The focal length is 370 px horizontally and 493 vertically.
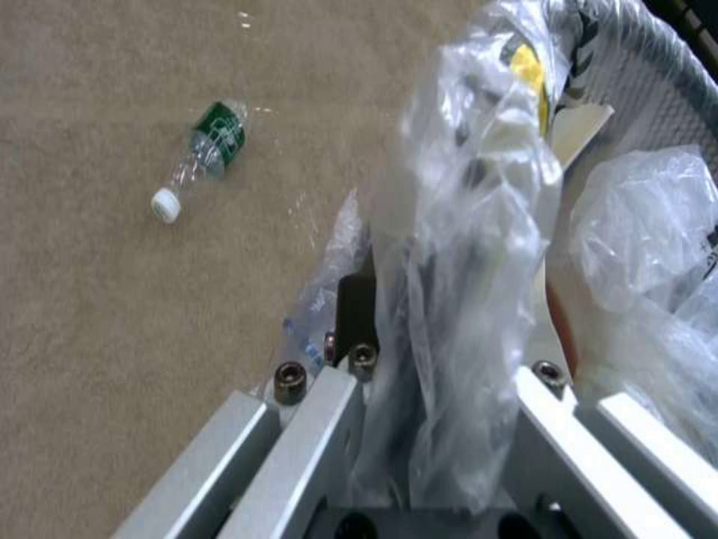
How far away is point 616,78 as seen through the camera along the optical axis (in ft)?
0.449

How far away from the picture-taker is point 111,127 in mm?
503

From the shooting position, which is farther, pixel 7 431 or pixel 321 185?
pixel 321 185

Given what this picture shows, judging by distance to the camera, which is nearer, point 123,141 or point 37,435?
point 37,435

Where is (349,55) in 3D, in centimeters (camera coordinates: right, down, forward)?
(-2.2, -34.2, 78.7)

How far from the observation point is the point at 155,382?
414 mm

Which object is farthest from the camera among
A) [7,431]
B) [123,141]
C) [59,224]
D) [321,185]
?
[321,185]

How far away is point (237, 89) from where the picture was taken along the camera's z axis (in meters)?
0.621

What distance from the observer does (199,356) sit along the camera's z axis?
442 millimetres

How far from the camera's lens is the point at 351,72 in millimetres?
767

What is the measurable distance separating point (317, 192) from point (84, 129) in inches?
12.90

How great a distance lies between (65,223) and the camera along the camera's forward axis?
0.434 meters

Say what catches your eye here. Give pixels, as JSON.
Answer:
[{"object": "clear plastic bottle", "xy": [201, 158]}, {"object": "liner", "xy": [464, 284]}]

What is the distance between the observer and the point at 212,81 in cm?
60.5

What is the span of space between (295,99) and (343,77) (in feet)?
0.434

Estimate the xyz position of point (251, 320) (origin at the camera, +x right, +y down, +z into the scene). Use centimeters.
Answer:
(-14.4, 5.3, 48.7)

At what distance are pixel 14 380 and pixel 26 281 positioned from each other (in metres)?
0.083

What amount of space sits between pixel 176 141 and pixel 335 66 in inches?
13.95
